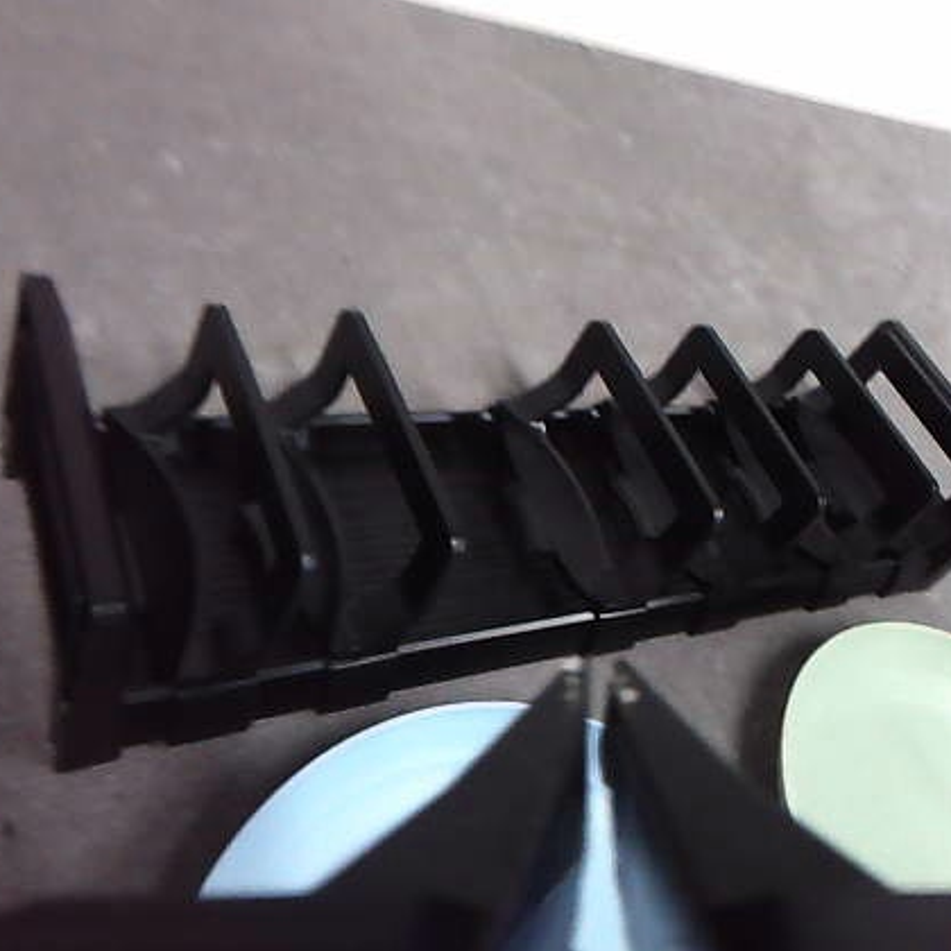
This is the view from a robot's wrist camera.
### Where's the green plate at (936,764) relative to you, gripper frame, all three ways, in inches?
The three-part move needed to put the fingertips on the green plate at (936,764) is 5.7 in right, 7.6 in down and 10.1 in forward.

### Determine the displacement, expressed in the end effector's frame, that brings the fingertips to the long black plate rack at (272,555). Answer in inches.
The TCP reaches the long black plate rack at (272,555) after a tool-frame translation of 3.8 in left, 2.1 in down and 6.4 in forward.

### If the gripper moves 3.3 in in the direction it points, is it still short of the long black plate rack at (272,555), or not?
yep

